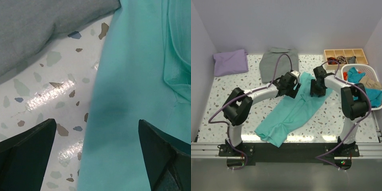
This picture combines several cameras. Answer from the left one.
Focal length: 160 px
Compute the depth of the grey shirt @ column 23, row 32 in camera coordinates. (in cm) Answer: The camera is 17.4 cm from the grey shirt @ column 23, row 32.
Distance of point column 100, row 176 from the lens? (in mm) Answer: It's about 206 mm away.
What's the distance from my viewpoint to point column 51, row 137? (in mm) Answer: The camera is 136 mm from point column 51, row 137.
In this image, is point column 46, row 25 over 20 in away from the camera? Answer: No
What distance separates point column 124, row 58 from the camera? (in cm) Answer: Close to 17.7 cm.
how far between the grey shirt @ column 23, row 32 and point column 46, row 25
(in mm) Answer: ~26 mm
